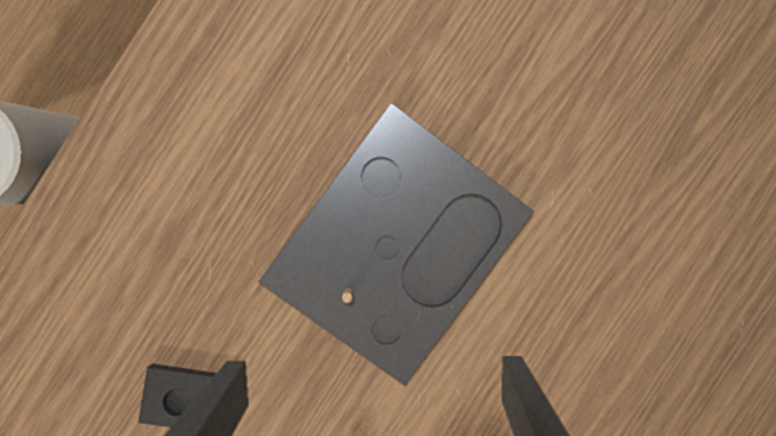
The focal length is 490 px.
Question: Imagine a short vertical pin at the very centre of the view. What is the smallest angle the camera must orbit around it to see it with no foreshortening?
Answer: 85°

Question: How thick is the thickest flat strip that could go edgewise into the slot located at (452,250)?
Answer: 5.4 centimetres

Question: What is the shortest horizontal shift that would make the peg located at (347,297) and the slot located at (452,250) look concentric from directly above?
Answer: 9.5 centimetres

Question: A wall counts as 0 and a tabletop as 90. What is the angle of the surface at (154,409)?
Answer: 90°

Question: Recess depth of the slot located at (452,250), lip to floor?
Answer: 0.9 centimetres

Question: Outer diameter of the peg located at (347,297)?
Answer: 0.8 centimetres

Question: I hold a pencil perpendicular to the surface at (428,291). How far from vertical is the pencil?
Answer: 0°

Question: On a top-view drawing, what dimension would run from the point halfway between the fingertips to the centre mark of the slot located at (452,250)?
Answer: 6.2 centimetres

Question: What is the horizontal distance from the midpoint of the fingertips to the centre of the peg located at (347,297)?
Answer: 4.2 centimetres

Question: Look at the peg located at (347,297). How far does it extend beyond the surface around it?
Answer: 1.6 centimetres

